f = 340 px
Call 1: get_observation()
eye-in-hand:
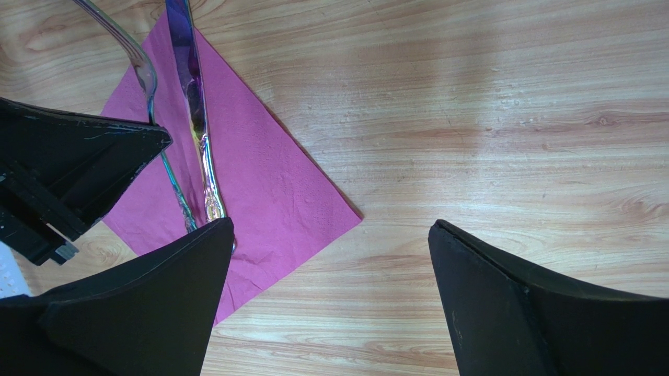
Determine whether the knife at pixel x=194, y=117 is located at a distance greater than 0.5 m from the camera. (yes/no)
no
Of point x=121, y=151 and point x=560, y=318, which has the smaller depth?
point x=560, y=318
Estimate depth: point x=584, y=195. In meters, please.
about 0.204 m
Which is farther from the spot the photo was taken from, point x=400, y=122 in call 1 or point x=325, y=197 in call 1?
point x=325, y=197 in call 1
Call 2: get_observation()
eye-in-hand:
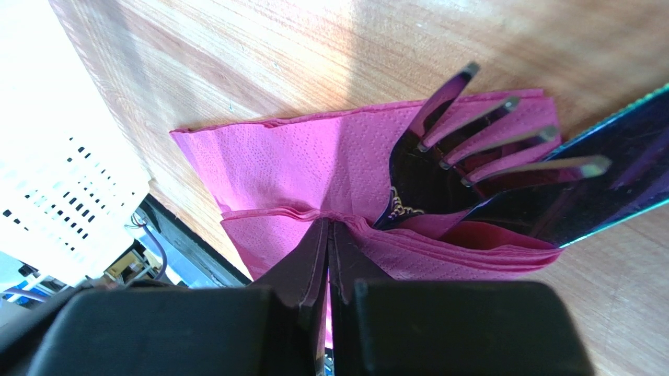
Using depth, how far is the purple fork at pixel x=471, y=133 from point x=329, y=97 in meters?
about 0.044 m
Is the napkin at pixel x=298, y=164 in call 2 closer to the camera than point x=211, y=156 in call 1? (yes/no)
yes
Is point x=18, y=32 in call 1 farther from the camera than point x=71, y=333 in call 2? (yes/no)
yes
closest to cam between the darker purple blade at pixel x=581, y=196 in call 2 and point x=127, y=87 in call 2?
the darker purple blade at pixel x=581, y=196 in call 2
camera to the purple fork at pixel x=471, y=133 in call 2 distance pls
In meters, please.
about 0.078 m
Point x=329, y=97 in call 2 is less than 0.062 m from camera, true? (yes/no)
no
